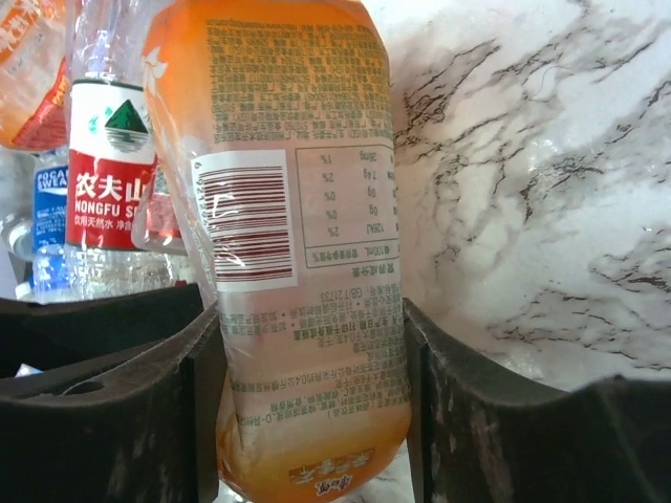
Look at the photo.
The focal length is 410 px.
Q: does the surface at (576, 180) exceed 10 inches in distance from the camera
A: No.
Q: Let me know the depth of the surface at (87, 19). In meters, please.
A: About 0.273 meters.
